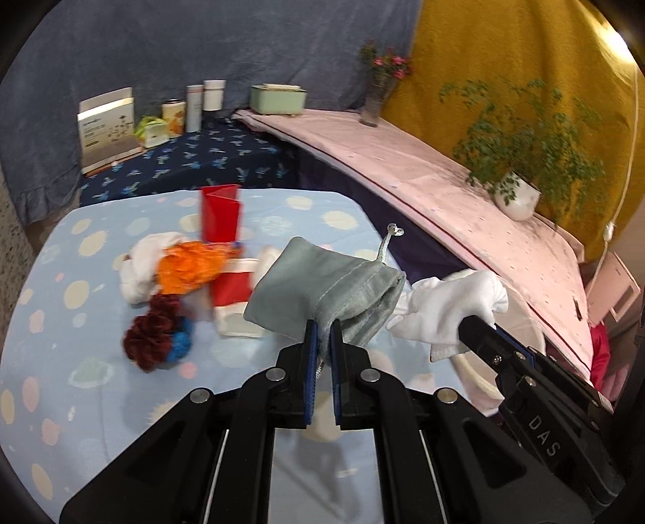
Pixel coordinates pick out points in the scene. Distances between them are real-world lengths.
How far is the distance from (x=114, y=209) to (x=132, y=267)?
0.799 feet

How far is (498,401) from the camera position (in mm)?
228

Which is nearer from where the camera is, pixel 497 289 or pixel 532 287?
pixel 497 289

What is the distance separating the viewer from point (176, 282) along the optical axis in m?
0.213

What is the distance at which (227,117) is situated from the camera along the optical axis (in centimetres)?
83.9

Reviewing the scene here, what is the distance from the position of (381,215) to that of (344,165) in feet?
0.672

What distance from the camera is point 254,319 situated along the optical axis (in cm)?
14.5

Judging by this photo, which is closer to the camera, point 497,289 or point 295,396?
point 295,396

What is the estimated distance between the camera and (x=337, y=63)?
2.877 ft

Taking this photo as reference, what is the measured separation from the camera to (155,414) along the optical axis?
0.161 meters

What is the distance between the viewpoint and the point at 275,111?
78.8 cm

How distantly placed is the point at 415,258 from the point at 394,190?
263mm

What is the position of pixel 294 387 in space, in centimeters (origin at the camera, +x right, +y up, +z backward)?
(-1.0, -4.2, -7.5)

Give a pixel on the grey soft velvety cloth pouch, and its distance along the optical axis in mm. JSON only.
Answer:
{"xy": [322, 286], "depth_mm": 132}

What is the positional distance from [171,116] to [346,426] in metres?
0.948

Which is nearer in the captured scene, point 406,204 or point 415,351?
point 415,351

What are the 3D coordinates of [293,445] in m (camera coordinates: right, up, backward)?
(-0.027, -0.166, -0.179)

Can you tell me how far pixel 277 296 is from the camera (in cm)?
14.1

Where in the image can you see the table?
(81, 382)
